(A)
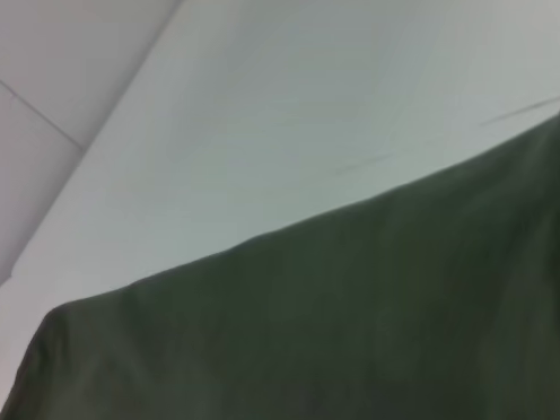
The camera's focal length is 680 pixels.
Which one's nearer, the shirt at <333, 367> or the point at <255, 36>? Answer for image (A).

The shirt at <333, 367>.

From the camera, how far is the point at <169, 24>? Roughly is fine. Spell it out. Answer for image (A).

Forty-six inches.

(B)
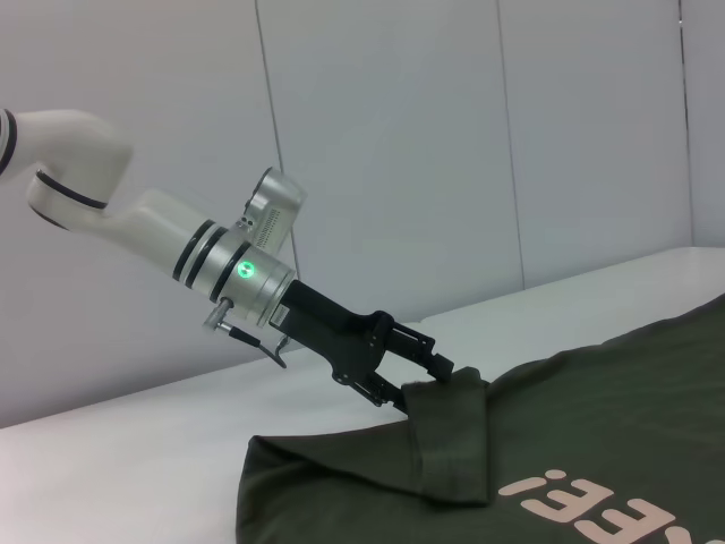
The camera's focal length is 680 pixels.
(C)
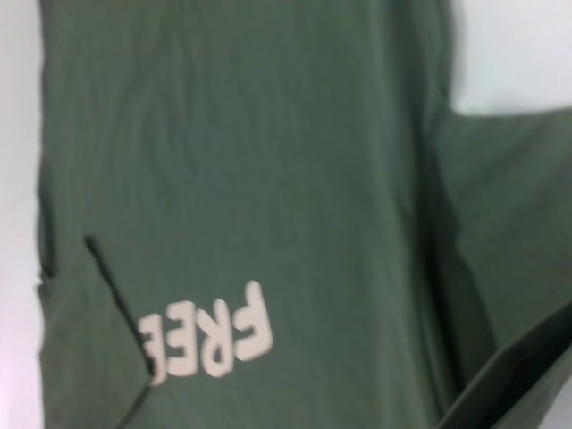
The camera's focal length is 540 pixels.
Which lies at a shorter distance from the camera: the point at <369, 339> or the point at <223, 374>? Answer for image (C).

The point at <369, 339>.

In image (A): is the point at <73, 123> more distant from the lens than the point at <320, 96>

Yep.

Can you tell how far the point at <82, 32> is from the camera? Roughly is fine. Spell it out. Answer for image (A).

Forty-two inches.

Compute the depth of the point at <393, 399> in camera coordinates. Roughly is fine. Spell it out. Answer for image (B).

Twenty-four inches.

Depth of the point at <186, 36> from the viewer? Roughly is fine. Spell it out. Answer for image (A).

Forty-one inches.

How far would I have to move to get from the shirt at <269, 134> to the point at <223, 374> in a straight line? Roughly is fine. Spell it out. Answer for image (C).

Seven inches.

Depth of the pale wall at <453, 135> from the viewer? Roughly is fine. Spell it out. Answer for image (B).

Forty-one inches.

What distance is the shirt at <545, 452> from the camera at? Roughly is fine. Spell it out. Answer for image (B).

Twenty inches.

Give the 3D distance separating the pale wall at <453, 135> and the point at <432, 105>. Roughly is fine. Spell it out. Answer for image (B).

Two inches.

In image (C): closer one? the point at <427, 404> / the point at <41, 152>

The point at <427, 404>.

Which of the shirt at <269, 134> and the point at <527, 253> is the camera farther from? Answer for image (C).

The shirt at <269, 134>.

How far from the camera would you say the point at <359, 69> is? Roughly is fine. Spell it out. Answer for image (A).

Twenty-two inches.

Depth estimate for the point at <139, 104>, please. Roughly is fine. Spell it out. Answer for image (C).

Twenty inches.

